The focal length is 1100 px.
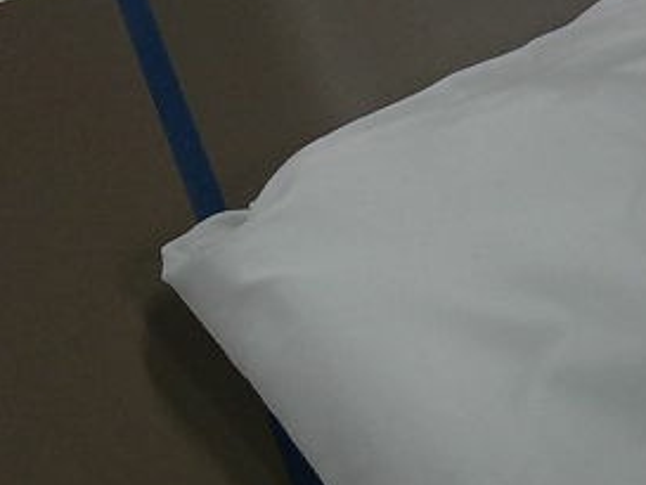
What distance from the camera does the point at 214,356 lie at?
320 mm

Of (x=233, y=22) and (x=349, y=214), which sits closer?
(x=349, y=214)

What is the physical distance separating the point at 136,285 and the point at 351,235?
0.221 feet

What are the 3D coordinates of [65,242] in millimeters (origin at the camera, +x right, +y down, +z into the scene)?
(-80, 0, 340)

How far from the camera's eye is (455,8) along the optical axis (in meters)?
0.397

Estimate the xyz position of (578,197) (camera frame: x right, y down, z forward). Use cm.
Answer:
(8.1, -1.4, 35.1)

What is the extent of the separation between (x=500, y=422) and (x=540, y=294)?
0.158ft

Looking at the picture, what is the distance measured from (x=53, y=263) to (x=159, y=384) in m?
0.054

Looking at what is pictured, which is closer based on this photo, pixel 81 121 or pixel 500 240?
pixel 500 240

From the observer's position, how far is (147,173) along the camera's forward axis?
13.97 inches

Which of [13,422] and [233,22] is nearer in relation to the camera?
[13,422]

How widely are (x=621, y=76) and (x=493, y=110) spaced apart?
0.048m

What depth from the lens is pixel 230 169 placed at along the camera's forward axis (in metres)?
0.358

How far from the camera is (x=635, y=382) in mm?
309

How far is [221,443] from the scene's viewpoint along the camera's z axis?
0.305 m

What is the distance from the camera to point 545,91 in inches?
14.37

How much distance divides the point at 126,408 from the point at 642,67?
205 millimetres

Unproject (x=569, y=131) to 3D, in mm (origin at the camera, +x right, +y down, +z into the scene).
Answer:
(80, -36, 363)

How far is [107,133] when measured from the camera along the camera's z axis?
364mm

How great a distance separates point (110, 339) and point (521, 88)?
0.155 meters

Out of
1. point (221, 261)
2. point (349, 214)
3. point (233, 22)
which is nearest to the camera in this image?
point (221, 261)

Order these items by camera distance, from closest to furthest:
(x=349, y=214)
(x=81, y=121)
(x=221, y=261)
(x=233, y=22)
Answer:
(x=221, y=261) < (x=349, y=214) < (x=81, y=121) < (x=233, y=22)

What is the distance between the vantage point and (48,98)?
0.371 meters
